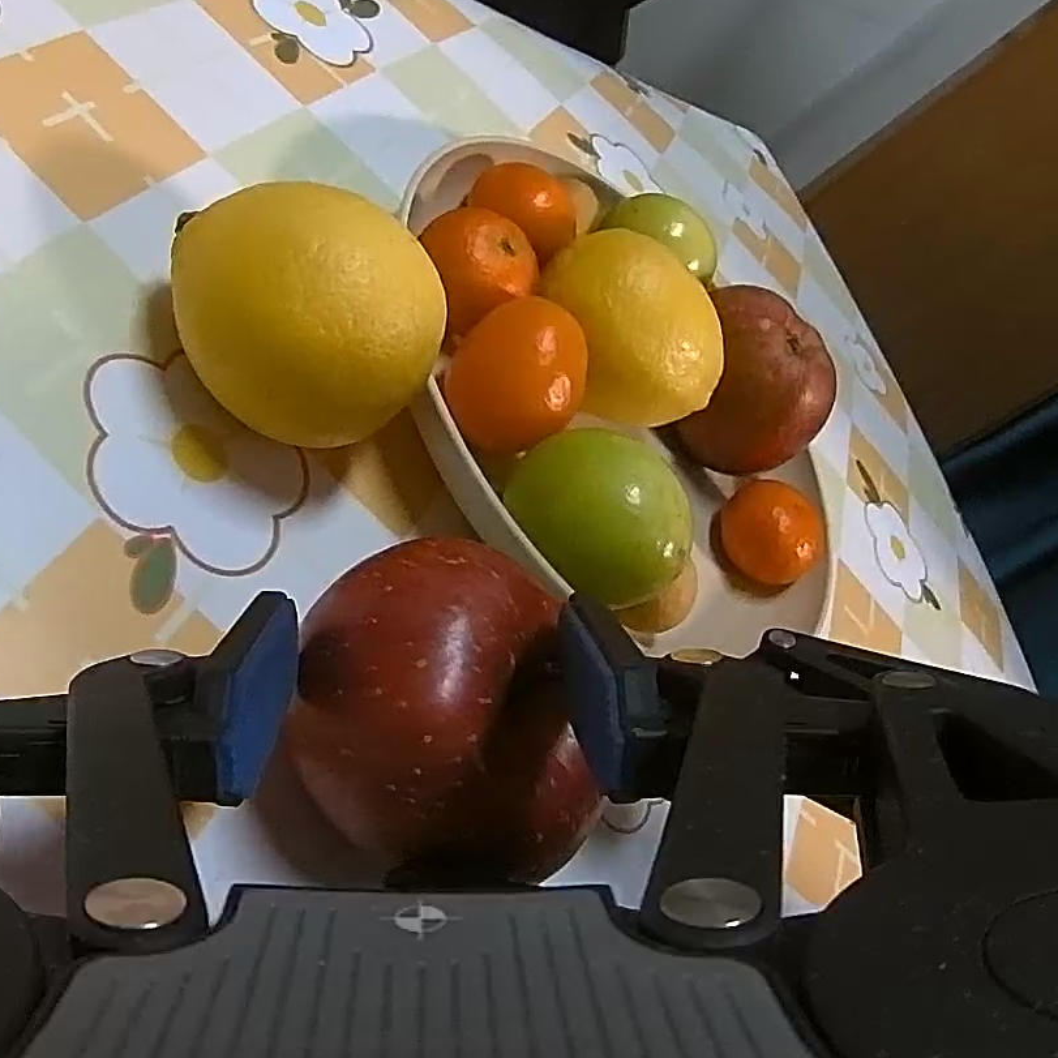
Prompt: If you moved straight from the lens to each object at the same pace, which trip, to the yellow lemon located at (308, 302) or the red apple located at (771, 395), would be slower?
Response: The red apple.

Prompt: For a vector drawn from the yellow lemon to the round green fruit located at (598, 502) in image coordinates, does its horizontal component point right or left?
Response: Right.

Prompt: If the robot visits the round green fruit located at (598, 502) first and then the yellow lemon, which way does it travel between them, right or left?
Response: Left.

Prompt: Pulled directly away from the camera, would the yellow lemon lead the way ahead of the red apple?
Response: No.

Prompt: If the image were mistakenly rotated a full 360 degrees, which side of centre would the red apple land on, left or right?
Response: Right.

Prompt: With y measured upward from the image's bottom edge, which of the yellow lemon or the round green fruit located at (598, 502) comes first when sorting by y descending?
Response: The yellow lemon.

